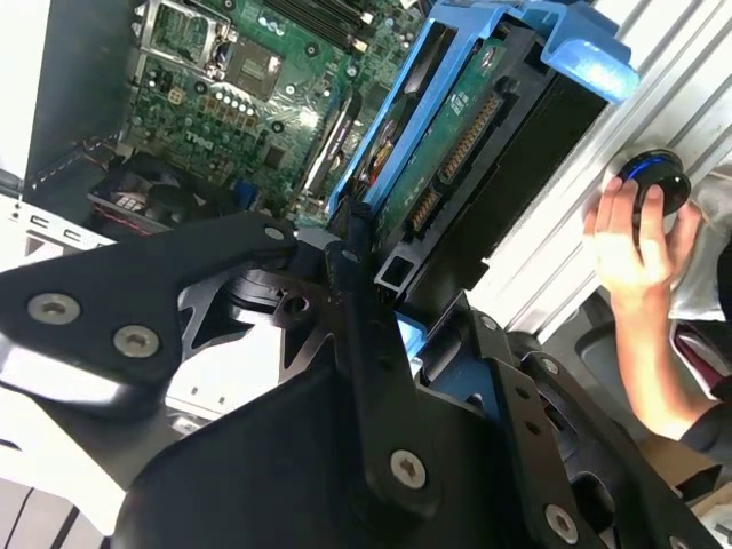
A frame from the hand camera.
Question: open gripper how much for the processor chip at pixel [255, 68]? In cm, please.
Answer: That'd be about 4.2 cm.

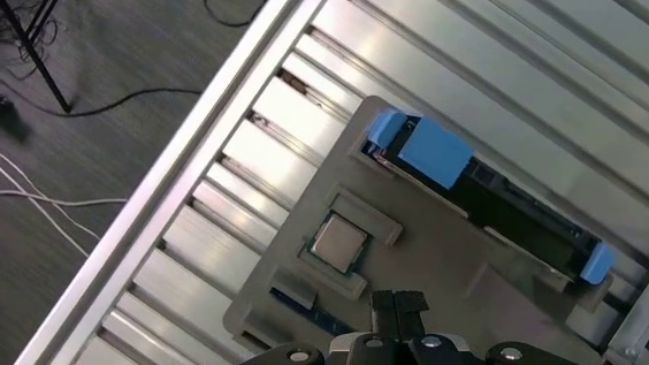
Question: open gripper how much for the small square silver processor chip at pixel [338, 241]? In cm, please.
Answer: That'd be about 3.3 cm.

